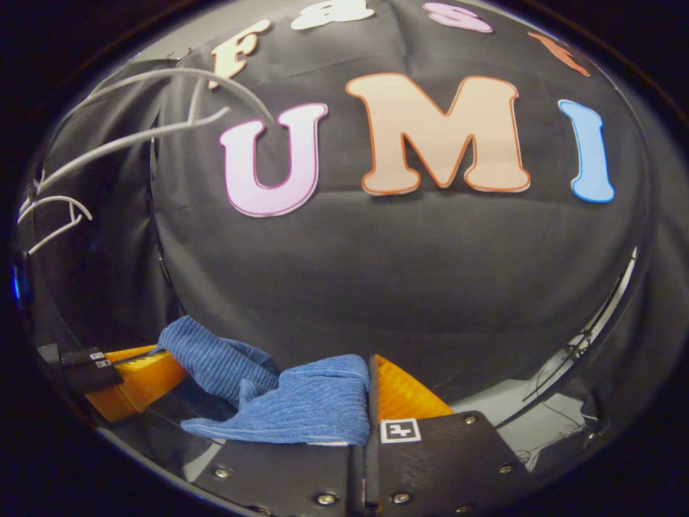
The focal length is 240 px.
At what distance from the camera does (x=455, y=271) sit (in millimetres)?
458

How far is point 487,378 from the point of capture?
58.3 cm

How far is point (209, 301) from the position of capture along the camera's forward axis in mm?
700

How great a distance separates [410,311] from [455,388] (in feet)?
1.575

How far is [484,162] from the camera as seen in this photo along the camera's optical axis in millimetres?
371

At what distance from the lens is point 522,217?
377 mm

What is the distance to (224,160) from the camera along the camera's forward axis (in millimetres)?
532

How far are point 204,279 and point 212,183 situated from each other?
356 mm

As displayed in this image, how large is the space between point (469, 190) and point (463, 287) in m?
0.242

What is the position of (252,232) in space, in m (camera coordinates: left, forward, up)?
(0.245, 0.570, 0.079)

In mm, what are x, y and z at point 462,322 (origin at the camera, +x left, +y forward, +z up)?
(-287, 487, -178)

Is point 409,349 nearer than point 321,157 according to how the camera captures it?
No

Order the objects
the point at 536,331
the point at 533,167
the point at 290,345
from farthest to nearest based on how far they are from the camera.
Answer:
1. the point at 290,345
2. the point at 536,331
3. the point at 533,167

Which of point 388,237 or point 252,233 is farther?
point 252,233

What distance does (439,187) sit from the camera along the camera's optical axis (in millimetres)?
421

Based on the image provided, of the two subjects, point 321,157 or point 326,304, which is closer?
point 321,157

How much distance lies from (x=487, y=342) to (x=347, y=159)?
63.2cm

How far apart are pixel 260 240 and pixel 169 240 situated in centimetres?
43.9

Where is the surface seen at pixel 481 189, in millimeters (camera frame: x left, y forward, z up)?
(-280, 393, 166)

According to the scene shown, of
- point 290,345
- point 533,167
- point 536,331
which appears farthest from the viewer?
point 290,345

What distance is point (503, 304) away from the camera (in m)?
0.441

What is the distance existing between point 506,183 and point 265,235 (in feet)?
1.923

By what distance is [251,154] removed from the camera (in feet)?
1.703
